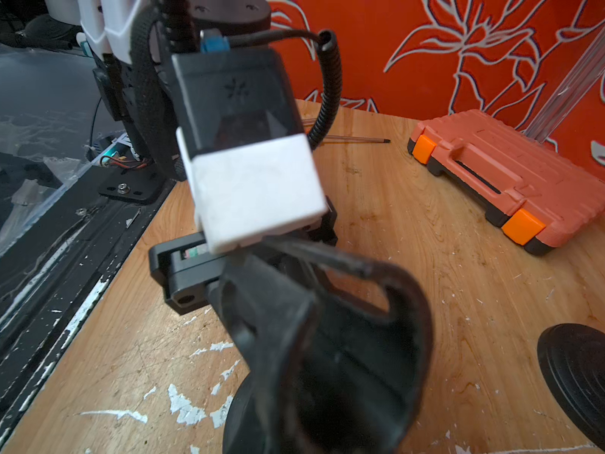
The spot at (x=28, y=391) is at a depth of 0.208 m.
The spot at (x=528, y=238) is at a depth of 0.343 m.
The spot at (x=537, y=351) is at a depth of 0.268 m.
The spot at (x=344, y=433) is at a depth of 0.063 m.
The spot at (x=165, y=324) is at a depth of 0.249 m.
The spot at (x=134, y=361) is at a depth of 0.228 m.
